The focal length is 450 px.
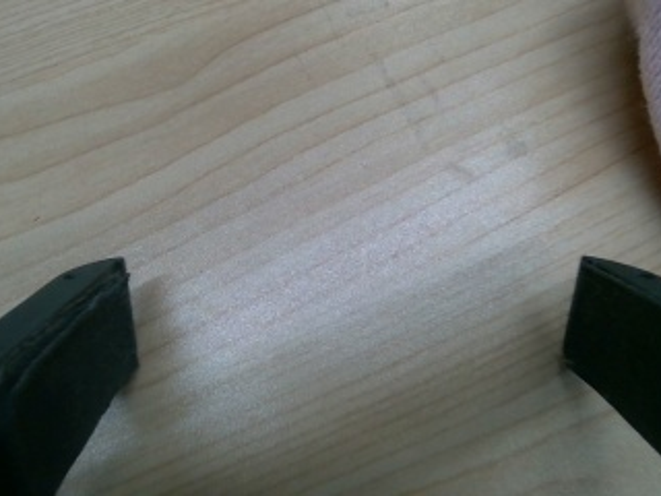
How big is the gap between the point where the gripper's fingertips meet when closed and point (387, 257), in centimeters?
1.4

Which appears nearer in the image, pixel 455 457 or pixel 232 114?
pixel 455 457

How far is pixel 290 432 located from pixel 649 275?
0.240 feet

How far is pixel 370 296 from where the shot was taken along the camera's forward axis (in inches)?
4.12

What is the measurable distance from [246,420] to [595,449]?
0.244ft

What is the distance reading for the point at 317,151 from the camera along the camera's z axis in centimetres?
11.5

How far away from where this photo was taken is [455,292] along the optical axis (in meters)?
0.106

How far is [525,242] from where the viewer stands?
4.37 inches

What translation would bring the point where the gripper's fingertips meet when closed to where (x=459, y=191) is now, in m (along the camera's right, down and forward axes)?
(0.030, -0.022, 0.000)

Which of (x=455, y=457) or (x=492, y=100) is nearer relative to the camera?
(x=455, y=457)

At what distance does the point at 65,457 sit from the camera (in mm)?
63

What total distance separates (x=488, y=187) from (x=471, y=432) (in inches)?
2.29

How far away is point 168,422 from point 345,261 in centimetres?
5.3

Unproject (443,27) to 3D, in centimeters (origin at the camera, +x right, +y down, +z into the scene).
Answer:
(3.2, -6.3, 12.9)

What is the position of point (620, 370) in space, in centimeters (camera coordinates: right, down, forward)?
(4.9, 2.1, 7.8)

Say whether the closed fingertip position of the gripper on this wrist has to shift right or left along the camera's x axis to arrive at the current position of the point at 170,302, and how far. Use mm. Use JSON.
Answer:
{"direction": "left", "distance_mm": 39}

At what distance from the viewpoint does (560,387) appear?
0.101 m

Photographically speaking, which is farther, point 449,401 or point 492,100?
point 492,100

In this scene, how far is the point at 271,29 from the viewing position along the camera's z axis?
126mm

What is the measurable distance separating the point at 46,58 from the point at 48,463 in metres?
0.109

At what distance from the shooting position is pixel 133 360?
0.093m

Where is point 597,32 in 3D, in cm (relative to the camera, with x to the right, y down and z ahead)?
(7.6, -6.1, 13.1)

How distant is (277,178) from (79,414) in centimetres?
6.8

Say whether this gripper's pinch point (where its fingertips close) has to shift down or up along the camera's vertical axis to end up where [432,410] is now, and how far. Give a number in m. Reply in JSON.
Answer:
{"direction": "down", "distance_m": 0.028}

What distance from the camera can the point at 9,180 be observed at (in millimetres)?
108
